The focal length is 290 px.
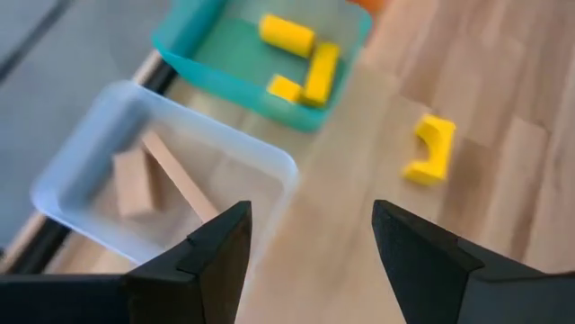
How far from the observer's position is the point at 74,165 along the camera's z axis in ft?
0.83

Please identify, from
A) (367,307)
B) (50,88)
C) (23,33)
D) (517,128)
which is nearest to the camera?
(367,307)

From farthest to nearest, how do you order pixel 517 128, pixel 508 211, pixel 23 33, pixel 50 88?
pixel 23 33
pixel 50 88
pixel 517 128
pixel 508 211

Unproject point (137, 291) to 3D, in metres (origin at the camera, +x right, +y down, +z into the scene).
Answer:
(-0.020, 0.017, 0.039)

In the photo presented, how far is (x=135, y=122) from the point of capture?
29.5cm

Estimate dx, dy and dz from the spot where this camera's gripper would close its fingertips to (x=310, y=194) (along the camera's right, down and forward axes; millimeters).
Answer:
(10, 11, 179)

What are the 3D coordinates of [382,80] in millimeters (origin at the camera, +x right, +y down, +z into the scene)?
(105, -95, 329)

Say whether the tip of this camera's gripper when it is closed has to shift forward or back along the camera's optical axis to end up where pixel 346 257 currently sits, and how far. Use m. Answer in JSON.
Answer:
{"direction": "forward", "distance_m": 0.161}

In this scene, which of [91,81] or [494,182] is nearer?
[494,182]

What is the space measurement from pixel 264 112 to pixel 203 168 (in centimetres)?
8.5

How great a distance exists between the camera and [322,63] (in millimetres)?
314

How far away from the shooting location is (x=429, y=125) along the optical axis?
0.29 m

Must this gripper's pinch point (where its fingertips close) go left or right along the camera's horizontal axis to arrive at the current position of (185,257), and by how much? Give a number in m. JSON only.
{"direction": "left", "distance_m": 0.033}

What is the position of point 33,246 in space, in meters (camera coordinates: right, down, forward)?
(-0.234, 0.075, 0.264)

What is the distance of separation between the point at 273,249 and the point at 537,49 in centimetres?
38.5

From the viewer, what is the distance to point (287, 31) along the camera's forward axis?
31.6cm

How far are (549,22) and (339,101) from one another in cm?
28.7

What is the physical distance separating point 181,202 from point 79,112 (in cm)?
119.5

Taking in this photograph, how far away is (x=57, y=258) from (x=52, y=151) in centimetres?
112.6

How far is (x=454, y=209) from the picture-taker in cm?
28.5

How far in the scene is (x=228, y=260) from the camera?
77 millimetres

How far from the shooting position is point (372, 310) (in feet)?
0.85

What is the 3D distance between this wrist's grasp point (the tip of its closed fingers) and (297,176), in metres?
0.18

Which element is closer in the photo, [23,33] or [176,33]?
[176,33]

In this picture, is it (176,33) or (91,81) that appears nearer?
(176,33)

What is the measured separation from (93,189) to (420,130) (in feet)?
1.09

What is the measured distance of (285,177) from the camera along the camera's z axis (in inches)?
11.48
